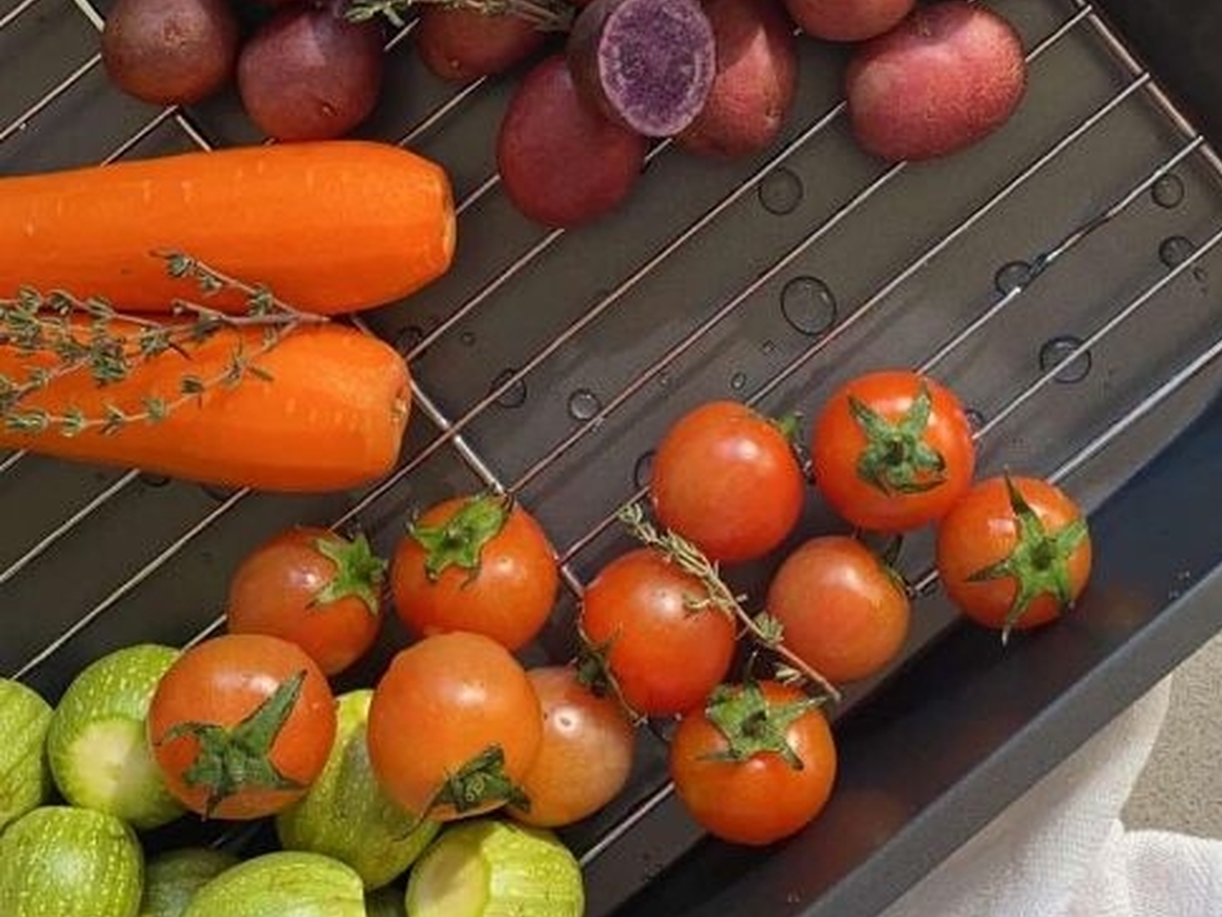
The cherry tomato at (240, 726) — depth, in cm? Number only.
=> 53
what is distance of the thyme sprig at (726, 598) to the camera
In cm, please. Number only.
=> 56
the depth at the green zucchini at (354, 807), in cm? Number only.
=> 56
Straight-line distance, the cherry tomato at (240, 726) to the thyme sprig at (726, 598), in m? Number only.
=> 0.10
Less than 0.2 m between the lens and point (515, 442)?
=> no
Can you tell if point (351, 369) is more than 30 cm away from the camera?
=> yes
